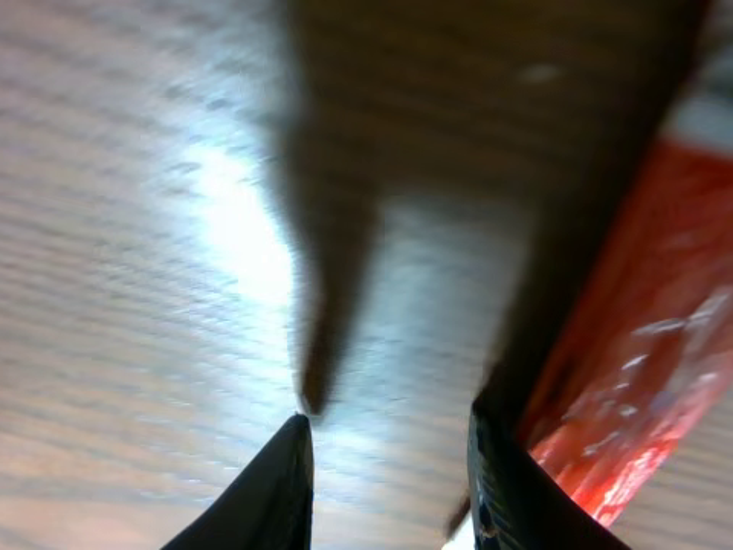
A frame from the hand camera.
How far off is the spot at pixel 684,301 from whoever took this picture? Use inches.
Close to 2.7 in.
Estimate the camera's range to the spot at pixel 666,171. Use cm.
That's 5.9 cm.
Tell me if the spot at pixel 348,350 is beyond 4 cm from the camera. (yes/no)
yes
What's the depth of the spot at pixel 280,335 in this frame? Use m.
It's about 0.087 m away.
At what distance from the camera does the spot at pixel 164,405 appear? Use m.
Approximately 0.103 m.
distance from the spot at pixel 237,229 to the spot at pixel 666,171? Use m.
The distance is about 0.058 m.
